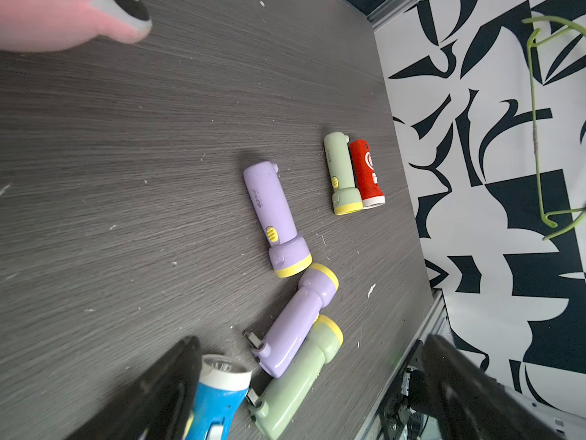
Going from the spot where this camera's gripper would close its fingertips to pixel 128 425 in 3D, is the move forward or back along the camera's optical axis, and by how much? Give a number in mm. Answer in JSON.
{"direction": "back", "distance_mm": 30}

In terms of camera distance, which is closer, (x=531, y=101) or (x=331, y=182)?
(x=331, y=182)

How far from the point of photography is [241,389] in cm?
20.7

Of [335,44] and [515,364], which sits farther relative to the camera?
[515,364]

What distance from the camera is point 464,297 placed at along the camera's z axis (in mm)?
664

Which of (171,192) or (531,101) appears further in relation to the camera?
(531,101)

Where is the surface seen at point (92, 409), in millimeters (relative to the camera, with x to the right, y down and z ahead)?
(-137, 122, 183)

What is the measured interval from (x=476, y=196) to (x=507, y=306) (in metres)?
0.273

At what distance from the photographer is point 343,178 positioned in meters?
0.374

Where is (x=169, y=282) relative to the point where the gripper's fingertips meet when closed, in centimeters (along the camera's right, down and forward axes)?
(-11.3, 0.3, 12.7)

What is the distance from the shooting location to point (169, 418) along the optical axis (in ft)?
0.281

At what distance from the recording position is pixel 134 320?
0.204 metres

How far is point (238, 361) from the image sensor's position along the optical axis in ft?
0.832

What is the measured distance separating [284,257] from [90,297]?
0.159m

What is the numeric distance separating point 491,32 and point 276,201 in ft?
2.124

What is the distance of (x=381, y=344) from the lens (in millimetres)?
443

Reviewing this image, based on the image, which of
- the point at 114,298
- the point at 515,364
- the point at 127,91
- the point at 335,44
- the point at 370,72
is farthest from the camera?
the point at 515,364

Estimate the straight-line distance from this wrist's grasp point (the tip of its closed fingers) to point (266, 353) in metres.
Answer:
0.173

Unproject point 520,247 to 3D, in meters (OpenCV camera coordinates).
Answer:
(0.542, 0.061, 0.555)

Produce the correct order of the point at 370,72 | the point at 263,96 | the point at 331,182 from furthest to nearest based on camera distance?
1. the point at 370,72
2. the point at 331,182
3. the point at 263,96

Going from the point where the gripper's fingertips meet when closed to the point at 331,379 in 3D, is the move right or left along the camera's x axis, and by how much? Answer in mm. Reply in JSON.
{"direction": "right", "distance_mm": 49}

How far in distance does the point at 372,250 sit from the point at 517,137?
1.399 feet

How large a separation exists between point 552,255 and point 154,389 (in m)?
0.765

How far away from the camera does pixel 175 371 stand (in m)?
0.085

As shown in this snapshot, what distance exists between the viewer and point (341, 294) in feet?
1.264

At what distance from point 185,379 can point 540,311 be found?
0.793 m

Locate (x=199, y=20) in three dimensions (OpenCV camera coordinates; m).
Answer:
(-0.105, -0.210, 0.276)
